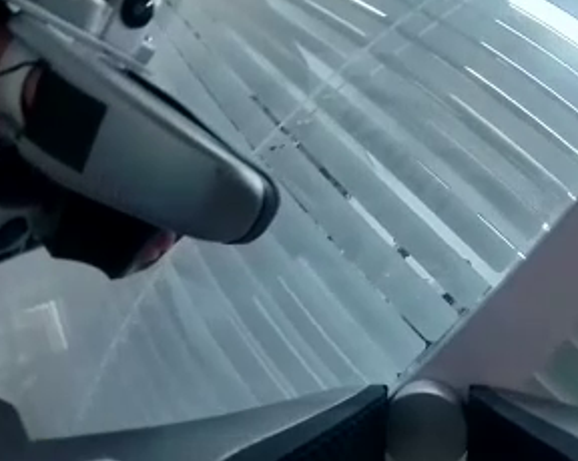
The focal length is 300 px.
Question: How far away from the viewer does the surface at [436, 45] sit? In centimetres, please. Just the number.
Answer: 17.5

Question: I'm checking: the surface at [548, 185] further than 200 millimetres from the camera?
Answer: no

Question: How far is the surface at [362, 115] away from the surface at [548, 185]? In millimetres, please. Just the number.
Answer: 125

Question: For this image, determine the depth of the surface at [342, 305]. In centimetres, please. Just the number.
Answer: 16.7

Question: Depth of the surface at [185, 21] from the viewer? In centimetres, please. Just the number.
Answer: 34.9

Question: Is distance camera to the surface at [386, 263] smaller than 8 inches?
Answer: yes

